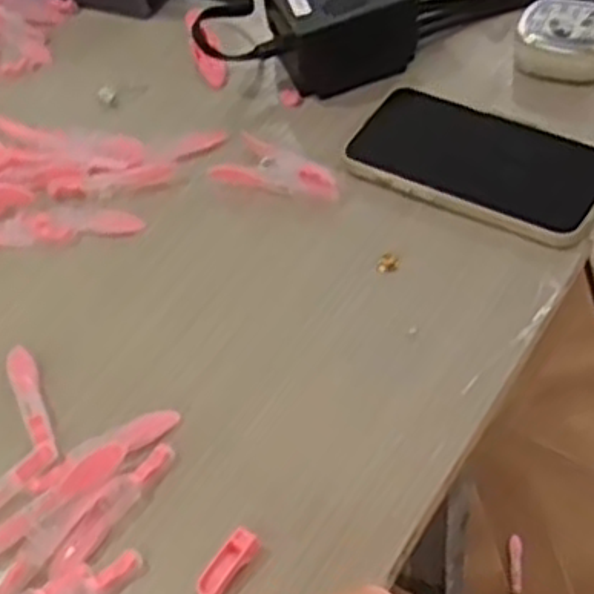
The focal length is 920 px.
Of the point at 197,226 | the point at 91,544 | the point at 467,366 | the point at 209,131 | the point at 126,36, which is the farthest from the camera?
the point at 126,36

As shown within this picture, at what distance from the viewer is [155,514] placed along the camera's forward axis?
1.365 ft

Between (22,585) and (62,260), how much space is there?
195mm

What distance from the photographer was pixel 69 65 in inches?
25.29

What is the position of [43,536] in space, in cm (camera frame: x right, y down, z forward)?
(-11.5, 10.9, 40.9)

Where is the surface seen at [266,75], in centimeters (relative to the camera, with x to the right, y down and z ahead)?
(-1.9, -13.8, 60.5)

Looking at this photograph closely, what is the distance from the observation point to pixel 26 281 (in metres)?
0.522

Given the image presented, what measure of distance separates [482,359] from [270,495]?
0.126 m

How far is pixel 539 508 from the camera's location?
46.16 inches

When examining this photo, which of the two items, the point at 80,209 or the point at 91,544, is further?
the point at 80,209

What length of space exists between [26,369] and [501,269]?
25.2cm

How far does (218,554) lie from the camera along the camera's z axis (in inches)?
15.49

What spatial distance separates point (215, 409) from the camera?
45.7 cm

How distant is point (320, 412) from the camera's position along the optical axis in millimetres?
452

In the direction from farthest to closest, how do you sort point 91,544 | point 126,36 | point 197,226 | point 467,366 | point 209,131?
1. point 126,36
2. point 209,131
3. point 197,226
4. point 467,366
5. point 91,544

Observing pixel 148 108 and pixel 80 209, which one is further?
pixel 148 108

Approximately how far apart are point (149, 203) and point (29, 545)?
0.220m

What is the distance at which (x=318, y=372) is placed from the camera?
18.34 inches

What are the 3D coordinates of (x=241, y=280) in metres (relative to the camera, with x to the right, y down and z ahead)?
(-0.030, -0.008, 0.508)

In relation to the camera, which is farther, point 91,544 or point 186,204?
point 186,204

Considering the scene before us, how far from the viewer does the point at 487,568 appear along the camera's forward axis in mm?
1132

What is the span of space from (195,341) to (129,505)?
10.5 cm

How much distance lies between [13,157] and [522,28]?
31.2cm
